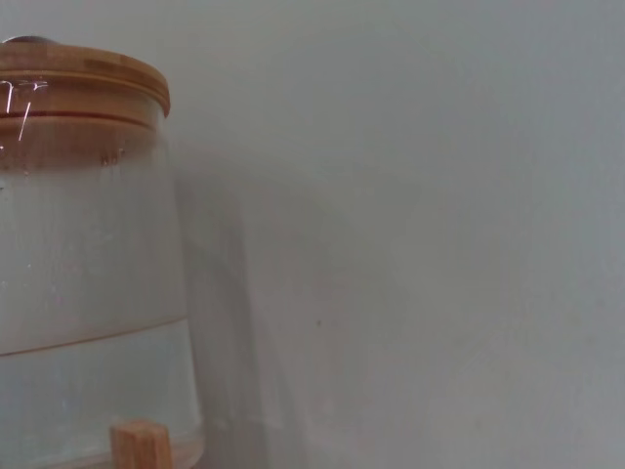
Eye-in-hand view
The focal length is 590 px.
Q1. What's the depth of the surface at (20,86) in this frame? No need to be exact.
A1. Around 27 cm.

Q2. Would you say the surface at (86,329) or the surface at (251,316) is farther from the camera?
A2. The surface at (251,316).

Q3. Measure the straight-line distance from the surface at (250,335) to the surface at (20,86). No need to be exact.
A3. Around 23 cm.

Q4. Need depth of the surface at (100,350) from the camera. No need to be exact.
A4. Around 29 cm.

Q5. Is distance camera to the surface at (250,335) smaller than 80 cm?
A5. Yes.

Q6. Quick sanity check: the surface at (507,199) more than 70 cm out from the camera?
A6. No.

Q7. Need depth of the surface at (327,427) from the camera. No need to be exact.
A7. Around 41 cm.

